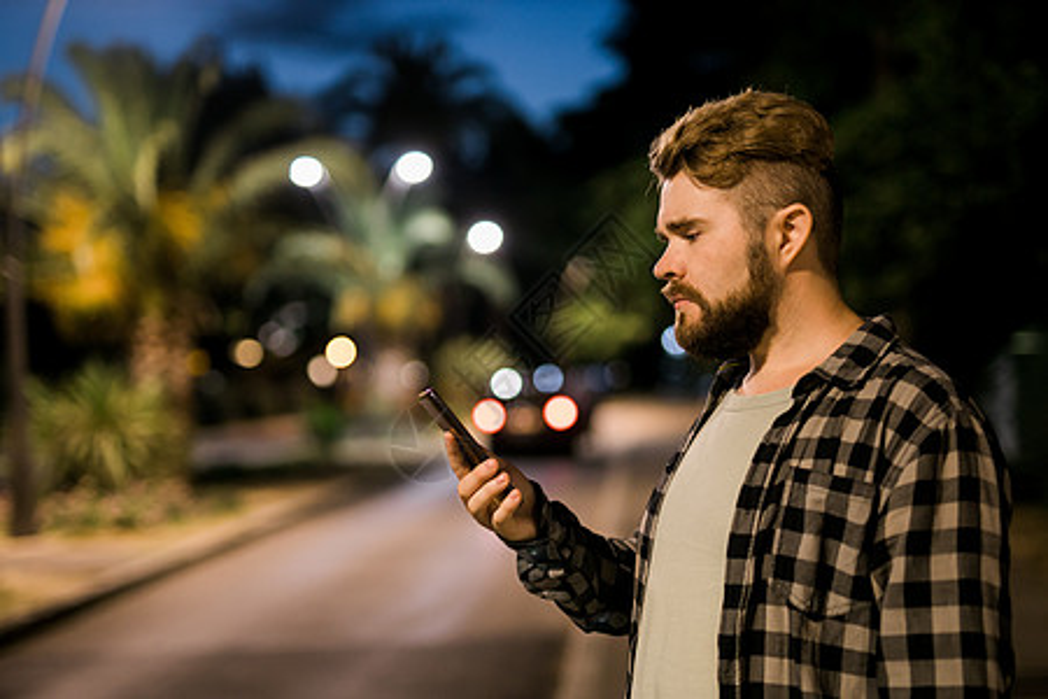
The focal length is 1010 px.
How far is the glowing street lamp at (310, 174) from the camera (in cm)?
701.2
